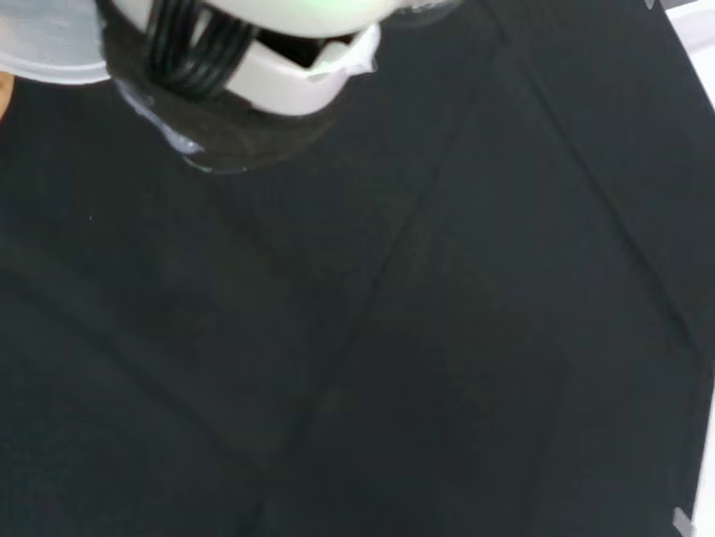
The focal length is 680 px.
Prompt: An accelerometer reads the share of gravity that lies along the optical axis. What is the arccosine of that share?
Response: 44 deg

